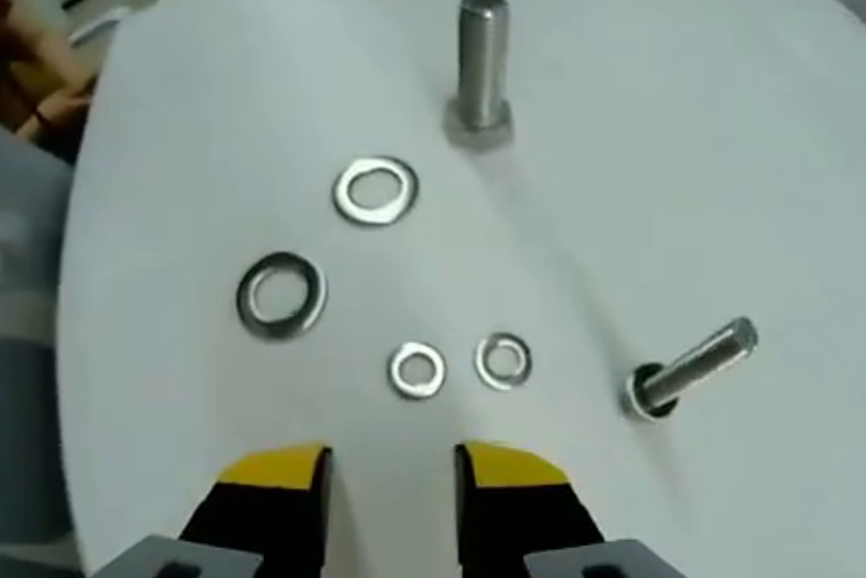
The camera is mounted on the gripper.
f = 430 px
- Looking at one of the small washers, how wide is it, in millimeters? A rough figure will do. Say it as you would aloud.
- nineteen millimetres
